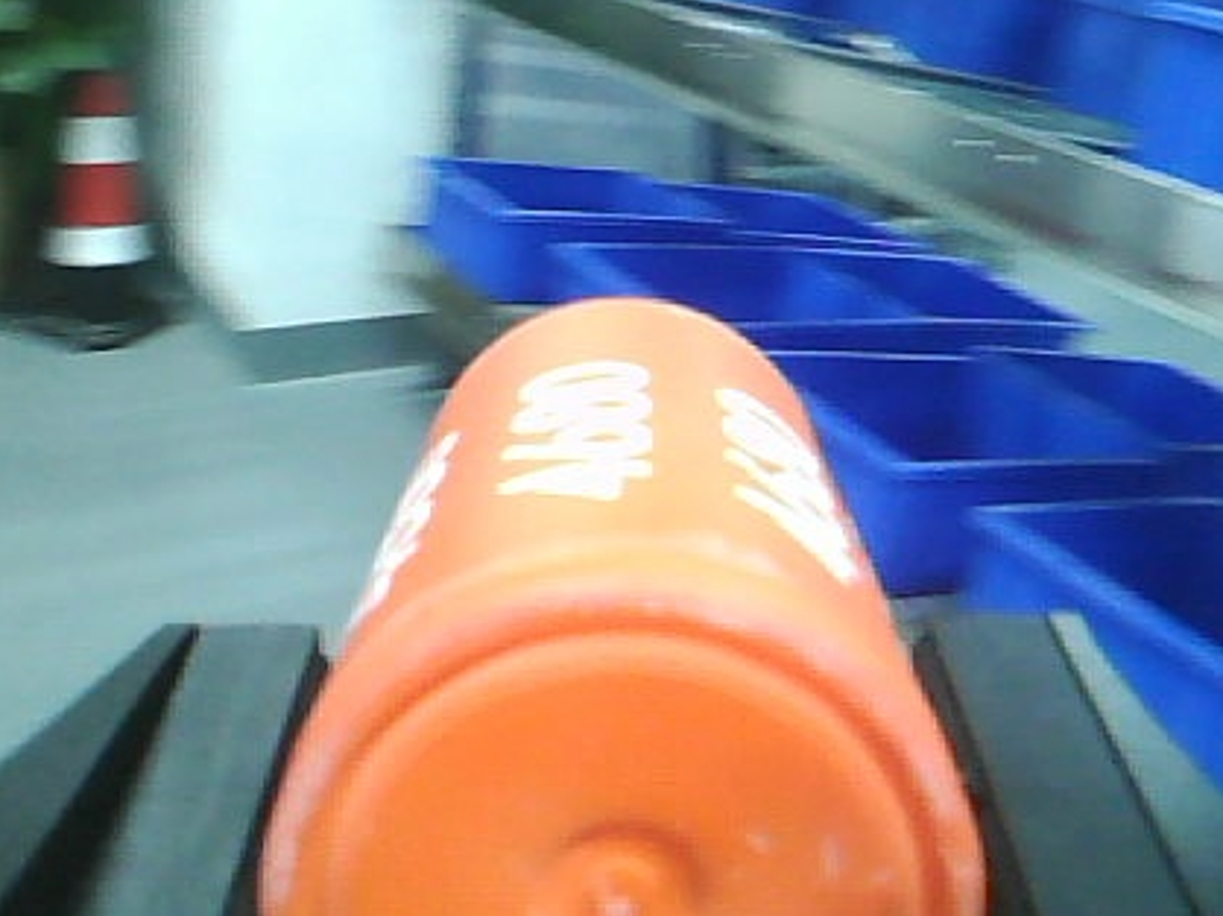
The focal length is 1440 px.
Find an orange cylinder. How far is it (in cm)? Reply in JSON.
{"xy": [624, 806], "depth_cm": 8.2}
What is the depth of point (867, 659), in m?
0.087
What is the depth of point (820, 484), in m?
0.114
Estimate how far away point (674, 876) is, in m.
0.082
